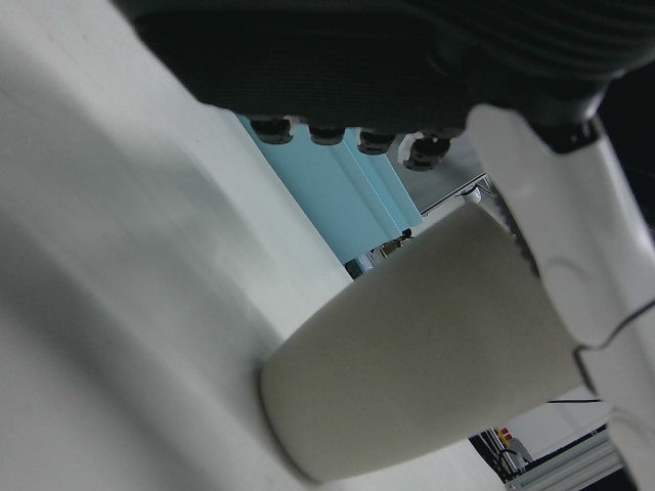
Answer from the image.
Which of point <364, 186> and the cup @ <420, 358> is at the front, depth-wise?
The cup @ <420, 358>.

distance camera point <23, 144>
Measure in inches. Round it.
About 5 in.

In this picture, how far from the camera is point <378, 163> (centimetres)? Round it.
About 58 cm.

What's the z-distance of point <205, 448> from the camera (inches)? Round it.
About 5 in.

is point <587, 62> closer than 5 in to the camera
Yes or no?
Yes.

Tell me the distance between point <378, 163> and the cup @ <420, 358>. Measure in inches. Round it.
About 18 in.

